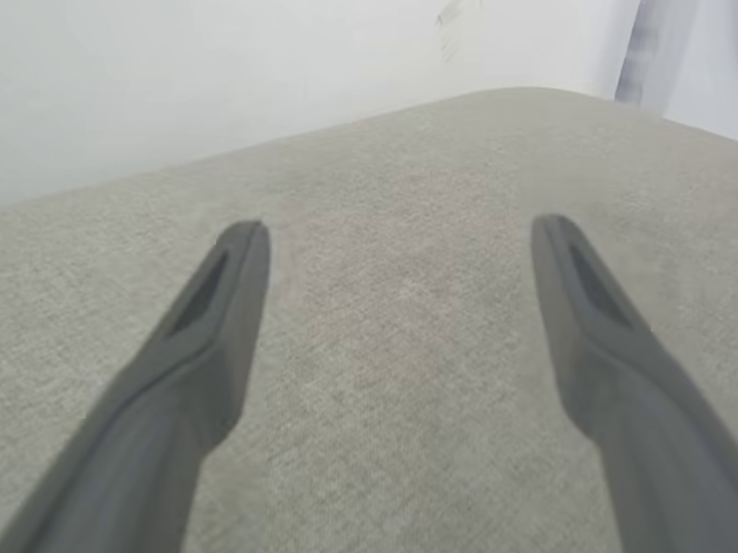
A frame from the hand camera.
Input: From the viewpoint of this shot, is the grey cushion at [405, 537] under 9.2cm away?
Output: Nope
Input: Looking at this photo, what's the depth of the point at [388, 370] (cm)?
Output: 21.9
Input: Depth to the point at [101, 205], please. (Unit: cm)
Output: 31.3
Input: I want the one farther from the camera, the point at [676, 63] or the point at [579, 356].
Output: point at [676, 63]
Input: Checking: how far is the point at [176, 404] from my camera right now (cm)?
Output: 7.5
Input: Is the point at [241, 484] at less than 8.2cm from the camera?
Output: Nope
